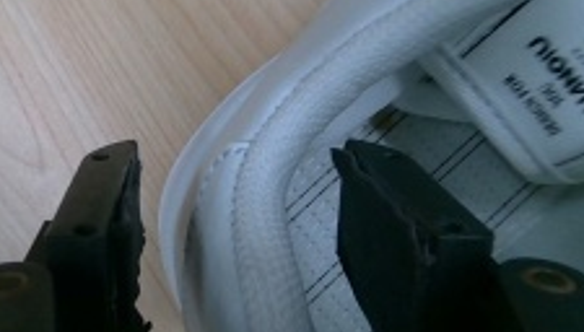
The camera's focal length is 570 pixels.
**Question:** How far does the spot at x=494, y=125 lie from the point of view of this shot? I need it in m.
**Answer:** 0.127

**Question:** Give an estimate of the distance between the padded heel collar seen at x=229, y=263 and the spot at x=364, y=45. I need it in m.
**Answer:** 0.041

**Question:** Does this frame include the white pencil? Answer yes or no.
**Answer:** No.

